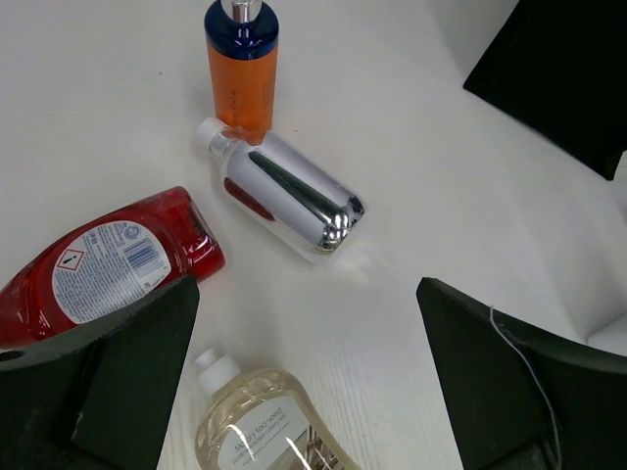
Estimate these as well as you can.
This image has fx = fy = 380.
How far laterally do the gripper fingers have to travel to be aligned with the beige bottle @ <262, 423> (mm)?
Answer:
Left by 36 millimeters
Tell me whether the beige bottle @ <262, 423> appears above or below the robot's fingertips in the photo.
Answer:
Below
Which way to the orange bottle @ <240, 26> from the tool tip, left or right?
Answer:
Left
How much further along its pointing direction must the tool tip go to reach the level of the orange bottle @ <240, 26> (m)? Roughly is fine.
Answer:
0.21 meters
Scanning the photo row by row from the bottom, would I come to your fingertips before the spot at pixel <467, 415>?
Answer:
No
